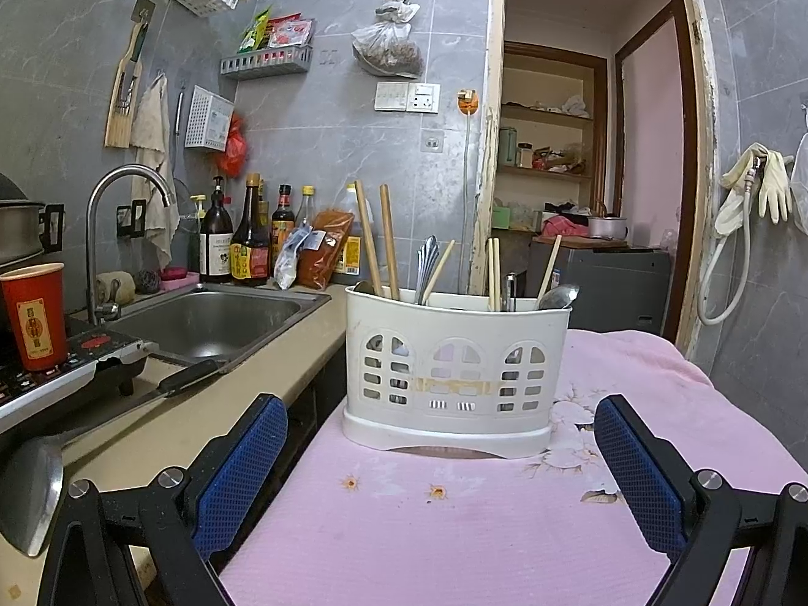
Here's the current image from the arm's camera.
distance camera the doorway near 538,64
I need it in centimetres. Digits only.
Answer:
201.2
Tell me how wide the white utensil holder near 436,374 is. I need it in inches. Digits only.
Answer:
6.7
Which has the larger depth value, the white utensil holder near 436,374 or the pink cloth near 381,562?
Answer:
white utensil holder
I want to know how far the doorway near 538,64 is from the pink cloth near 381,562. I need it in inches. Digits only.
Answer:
99.4
